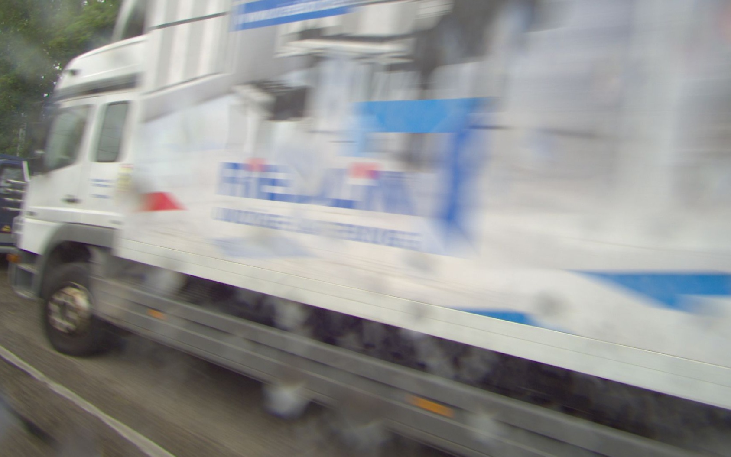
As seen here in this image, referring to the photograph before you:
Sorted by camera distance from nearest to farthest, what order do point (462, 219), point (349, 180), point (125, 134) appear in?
1. point (462, 219)
2. point (349, 180)
3. point (125, 134)

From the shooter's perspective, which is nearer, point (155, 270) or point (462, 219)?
point (462, 219)

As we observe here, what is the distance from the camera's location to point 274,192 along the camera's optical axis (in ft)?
8.90

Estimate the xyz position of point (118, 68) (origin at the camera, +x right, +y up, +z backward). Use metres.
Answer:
(-2.37, 1.48, -4.16)

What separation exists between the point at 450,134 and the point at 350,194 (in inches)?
25.8

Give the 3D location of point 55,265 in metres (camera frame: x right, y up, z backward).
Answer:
(-3.27, -0.37, -4.55)

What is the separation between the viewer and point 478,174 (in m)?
2.13

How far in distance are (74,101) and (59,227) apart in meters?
1.25

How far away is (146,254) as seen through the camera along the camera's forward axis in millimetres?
3281

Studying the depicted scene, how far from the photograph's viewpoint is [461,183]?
2.16m

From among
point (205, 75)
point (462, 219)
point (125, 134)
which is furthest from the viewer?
point (125, 134)

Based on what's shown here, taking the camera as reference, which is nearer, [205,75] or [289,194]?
[289,194]

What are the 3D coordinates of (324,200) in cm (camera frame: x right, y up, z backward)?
(-24, 16, -256)

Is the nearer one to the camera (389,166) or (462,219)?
(462,219)

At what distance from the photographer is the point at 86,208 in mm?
4071

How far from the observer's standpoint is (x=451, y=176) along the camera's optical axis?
2187mm

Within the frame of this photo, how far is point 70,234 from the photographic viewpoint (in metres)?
4.05

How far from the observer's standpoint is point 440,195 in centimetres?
221

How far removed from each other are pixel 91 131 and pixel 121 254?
1.50m

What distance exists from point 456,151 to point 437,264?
1.85 feet

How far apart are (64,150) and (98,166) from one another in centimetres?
86

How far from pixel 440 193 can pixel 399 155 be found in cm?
32

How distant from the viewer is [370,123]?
242 centimetres
